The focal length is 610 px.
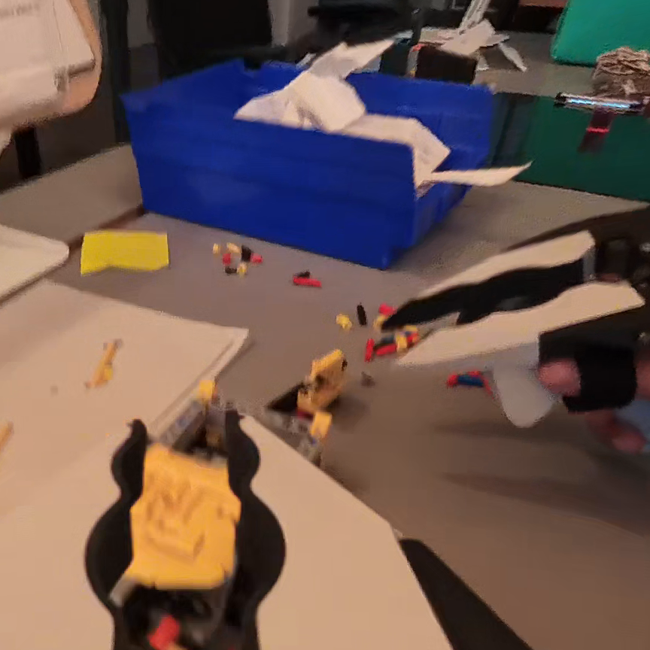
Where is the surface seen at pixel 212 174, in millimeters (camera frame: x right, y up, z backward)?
(-113, 129, -598)

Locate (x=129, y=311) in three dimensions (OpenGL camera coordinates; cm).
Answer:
(-15.6, 0.8, -46.6)

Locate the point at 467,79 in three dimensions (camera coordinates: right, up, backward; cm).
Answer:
(18.5, 33.9, -110.0)

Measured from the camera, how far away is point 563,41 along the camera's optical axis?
4.664 ft

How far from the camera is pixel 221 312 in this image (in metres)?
0.484

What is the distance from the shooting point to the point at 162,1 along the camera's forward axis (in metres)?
1.343

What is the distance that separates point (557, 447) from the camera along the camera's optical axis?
383 mm

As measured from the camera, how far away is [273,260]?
1.879 feet

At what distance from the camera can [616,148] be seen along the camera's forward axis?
93.5cm

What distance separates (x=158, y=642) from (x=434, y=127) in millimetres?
614

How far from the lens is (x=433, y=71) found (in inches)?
45.50

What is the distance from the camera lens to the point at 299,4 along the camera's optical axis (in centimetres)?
528.7

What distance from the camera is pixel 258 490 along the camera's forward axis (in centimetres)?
10.3
